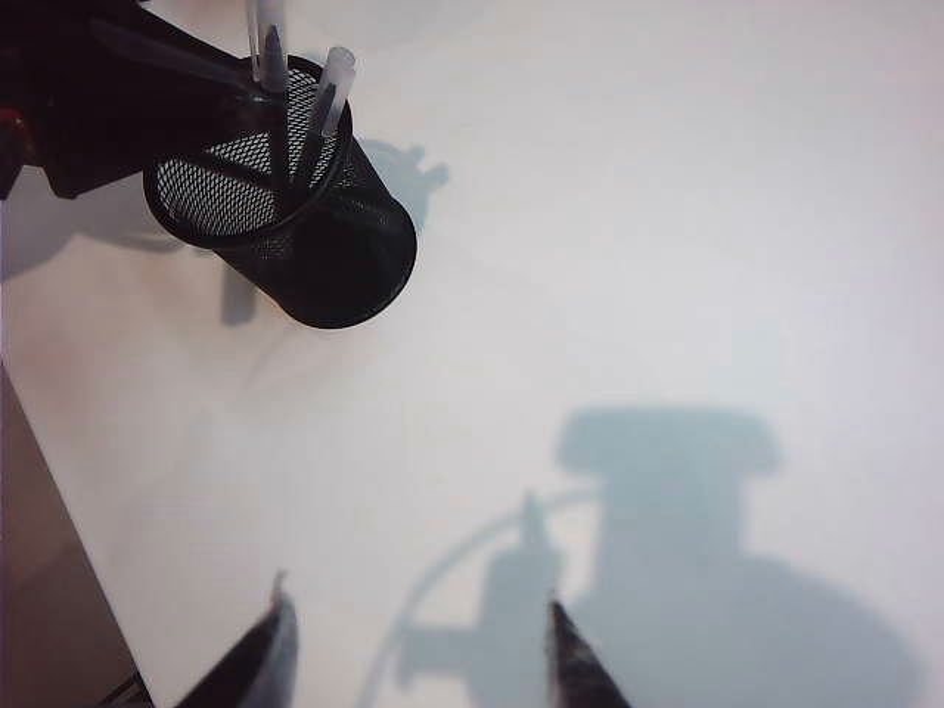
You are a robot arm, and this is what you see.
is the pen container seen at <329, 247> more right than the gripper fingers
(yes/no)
No
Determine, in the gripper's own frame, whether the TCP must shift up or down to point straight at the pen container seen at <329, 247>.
Shift down.
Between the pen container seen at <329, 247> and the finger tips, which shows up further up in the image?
The pen container seen at <329, 247> is further up in the image.
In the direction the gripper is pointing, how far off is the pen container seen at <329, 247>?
About 19.8 cm, forward only.
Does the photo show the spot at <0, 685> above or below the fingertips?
The spot at <0, 685> appears below the fingertips in the photo.
